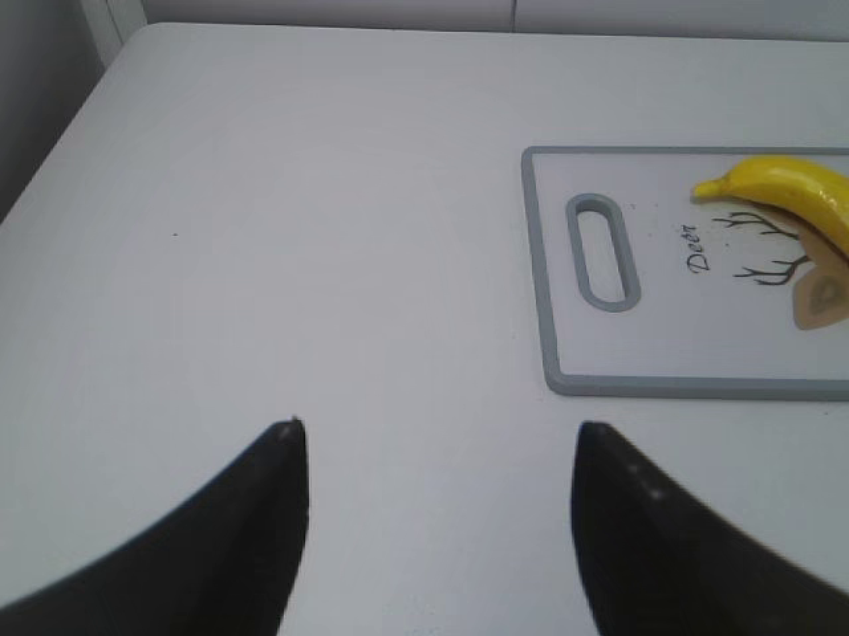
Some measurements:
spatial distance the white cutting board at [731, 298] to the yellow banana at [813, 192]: 4.0 inches.
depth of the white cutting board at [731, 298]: 16.6 inches.
